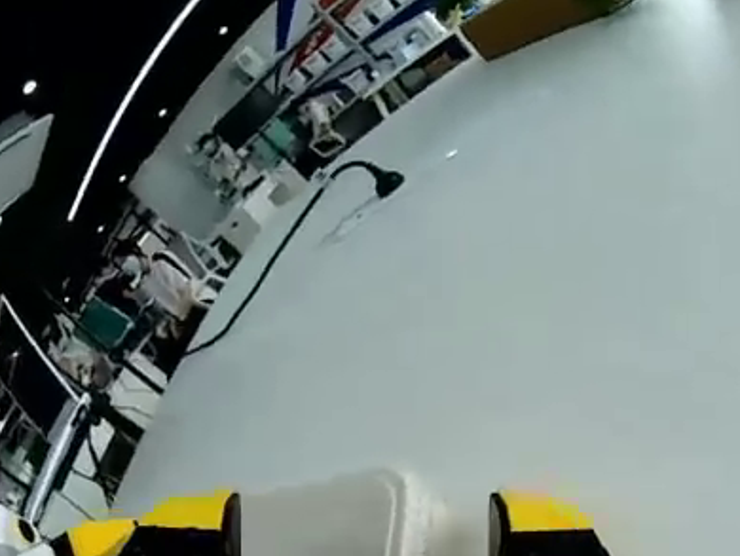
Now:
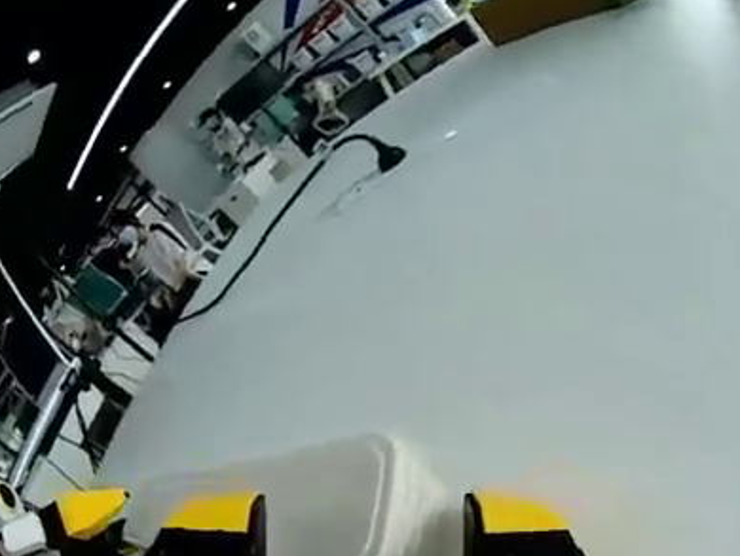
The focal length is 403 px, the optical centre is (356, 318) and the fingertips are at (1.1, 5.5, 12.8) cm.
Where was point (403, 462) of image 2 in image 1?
[414, 495]
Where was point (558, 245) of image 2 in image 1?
[558, 262]
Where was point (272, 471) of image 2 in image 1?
[291, 502]
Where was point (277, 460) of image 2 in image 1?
[290, 491]
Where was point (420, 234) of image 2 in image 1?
[423, 258]
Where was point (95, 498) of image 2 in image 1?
[105, 527]
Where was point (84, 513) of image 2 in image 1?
[94, 541]
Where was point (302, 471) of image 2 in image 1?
[320, 501]
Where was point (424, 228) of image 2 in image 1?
[426, 252]
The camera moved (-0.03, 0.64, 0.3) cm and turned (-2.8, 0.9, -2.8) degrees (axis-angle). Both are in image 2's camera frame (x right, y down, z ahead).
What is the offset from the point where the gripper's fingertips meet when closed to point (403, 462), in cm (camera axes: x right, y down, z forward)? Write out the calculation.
Same point in image 1: (414, 495)
Lens distortion: too large to triangulate
Estimated depth: about 11.5 cm
Right of the camera: about 1.4 cm
Down from the camera: about 4.3 cm
From the fingertips = (right, down, depth) - fingertips = (1.4, 4.3, 11.5) - (1.1, 5.5, 12.8) = (0.3, -1.2, -1.3) cm
If I closed now, would that point be between the fingertips? maybe
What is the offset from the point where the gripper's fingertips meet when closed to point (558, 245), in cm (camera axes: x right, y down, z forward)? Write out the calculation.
Same point in image 1: (558, 262)
Lens distortion: too large to triangulate
Estimated depth: about 17.9 cm
Right of the camera: about 10.0 cm
Down from the camera: about -3.6 cm
From the fingertips = (right, down, depth) - fingertips = (10.0, -3.6, 17.9) - (1.1, 5.5, 12.8) = (8.9, -9.1, 5.1) cm
If I closed now, would that point be between the fingertips? no
